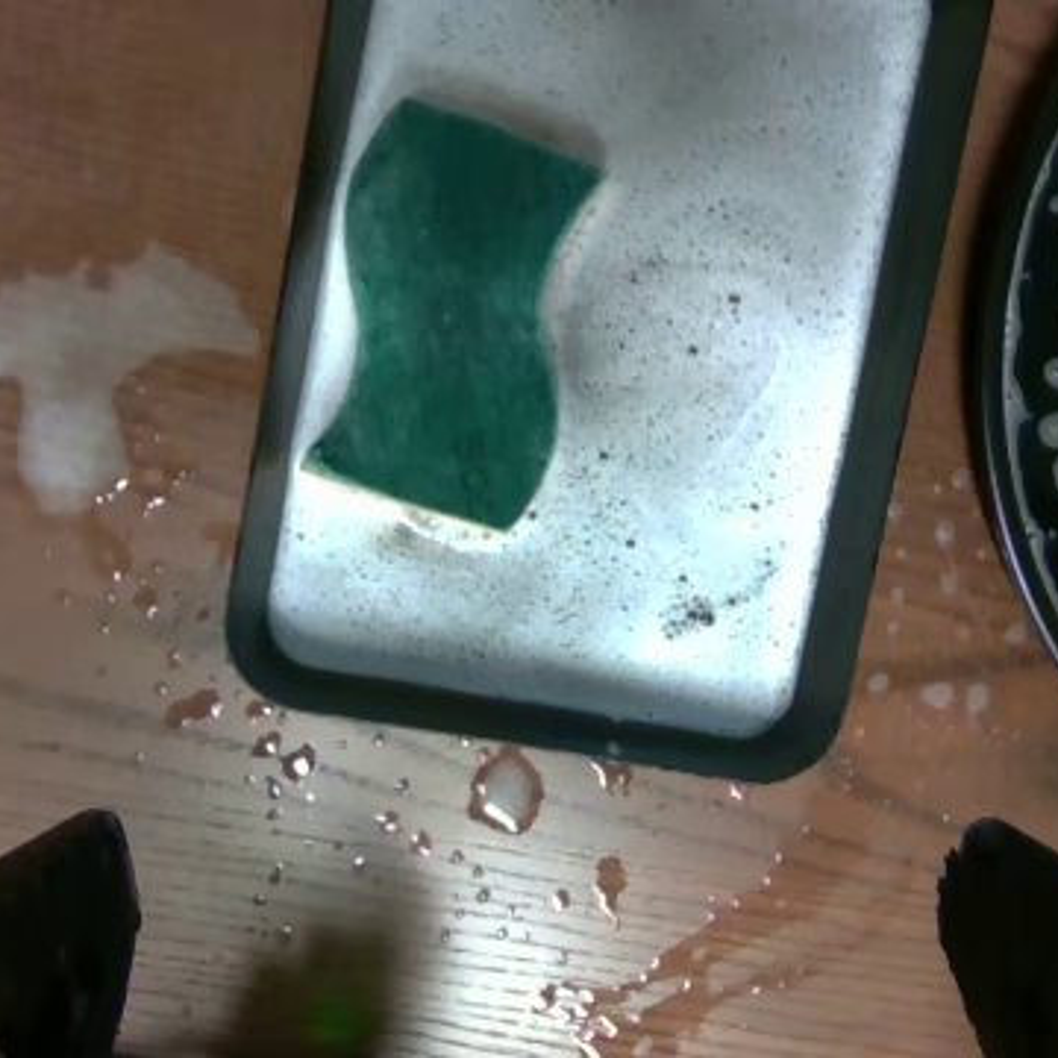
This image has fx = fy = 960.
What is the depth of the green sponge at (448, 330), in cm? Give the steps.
True size ≈ 11.2 cm
Opposite edges: (419, 504), (484, 122)
Apparent size = √((484 - 419)² + (504 - 122)²) = 387 px
Depth = focal length · true size / apparent size = 960 · 11.2 / 387 = 27.8 cm
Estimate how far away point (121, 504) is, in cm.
30.9
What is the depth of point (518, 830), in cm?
32.9
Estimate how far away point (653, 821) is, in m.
0.332
